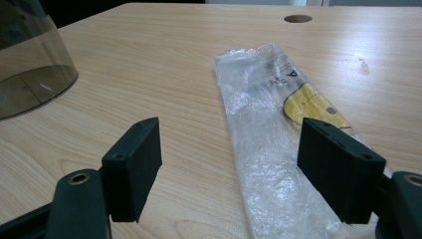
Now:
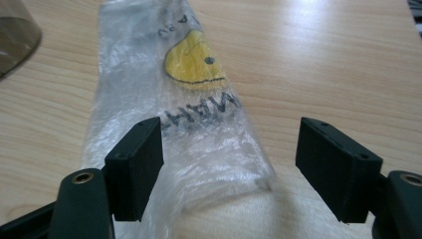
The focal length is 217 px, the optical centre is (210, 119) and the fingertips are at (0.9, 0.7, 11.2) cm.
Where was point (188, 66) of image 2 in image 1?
[311, 114]
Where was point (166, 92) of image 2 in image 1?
[297, 135]
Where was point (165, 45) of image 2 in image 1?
[281, 94]
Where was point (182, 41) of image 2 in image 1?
[296, 92]
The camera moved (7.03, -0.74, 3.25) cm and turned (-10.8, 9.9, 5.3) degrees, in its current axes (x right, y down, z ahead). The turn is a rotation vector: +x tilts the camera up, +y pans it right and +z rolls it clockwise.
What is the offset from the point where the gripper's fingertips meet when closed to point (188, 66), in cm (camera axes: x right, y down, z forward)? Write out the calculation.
Match in image 1: (311, 114)
Lens distortion: small
With the camera's turn undone = (311, 114) rotated by (10.8, -9.9, -5.3) degrees = (268, 67)
Disparity in x = 268 - 188 = 80 px
Pixels from centre = 268 - 210 = 58 px
Depth = (focal length × move right - pixels from centre × move ahead) / disparity = (217 × 7.03 - 58 × 3.25) / 80 = (1525.51 - 188.5) / 80 = 1337.01 / 80 = 16.7 cm
Right of the camera = (x - centre x) × depth / focal length = (188 - 210) × 16.7 / 217 = -1.7 cm
Down from the camera = (y - centre y) × depth / focal length = (66 - 119) × 16.7 / 217 = -4.1 cm
From the fingertips = (right, down, depth) - fingertips = (-1.7, -4.1, 16.7) - (0.9, 0.7, 11.2) = (-2.6, -4.8, 5.5) cm
Between the fingers? no
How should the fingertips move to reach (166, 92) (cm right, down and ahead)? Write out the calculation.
Match in image 1: (297, 135)
Lens distortion: small
With the camera's turn undone = (297, 135) rotated by (10.8, -9.9, -5.3) degrees = (255, 88)
Disparity in x = 255 - 166 = 89 px
Pixels from centre = 255 - 210 = 45 px
Depth = (focal length × move right - pixels from centre × move ahead) / disparity = (217 × 7.03 - 45 × 3.25) / 89 = (1525.51 - 146.25) / 89 = 1379.26 / 89 = 15.5 cm
Right of the camera = (x - centre x) × depth / focal length = (166 - 210) × 15.5 / 217 = -3.1 cm
Down from the camera = (y - centre y) × depth / focal length = (92 - 119) × 15.5 / 217 = -1.9 cm
From the fingertips = (right, down, depth) - fingertips = (-3.1, -1.9, 15.5) - (0.9, 0.7, 11.2) = (-4.0, -2.6, 4.3) cm
Between the fingers? no
